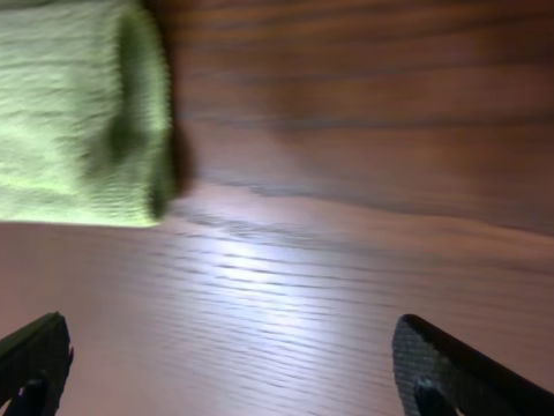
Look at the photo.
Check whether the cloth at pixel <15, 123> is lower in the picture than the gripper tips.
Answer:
No.
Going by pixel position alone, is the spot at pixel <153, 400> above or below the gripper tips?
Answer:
The spot at pixel <153, 400> appears below the gripper tips in the frame.
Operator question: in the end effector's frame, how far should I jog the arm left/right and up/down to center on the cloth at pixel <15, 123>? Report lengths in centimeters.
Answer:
To line the gripper up with the cloth at pixel <15, 123> in its own frame, it should move 8 cm left and 4 cm up.
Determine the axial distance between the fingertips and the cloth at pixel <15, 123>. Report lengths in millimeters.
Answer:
70 mm in the pointing direction.
